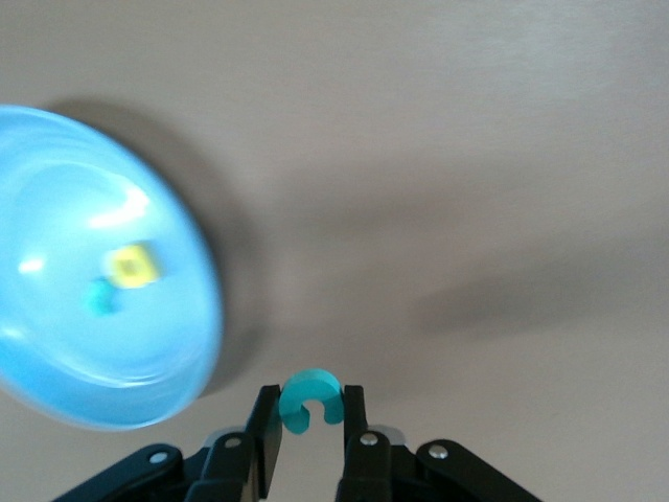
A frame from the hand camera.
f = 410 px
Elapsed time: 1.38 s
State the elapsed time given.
1.38 s
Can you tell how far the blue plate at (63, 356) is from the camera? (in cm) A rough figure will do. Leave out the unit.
28
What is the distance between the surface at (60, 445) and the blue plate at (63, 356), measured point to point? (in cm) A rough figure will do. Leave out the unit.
11
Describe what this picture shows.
A black gripper holds a teal, C-shaped piece above a plain light surface, beside a shiny blue dish containing a small yellow piece and a small teal piece.
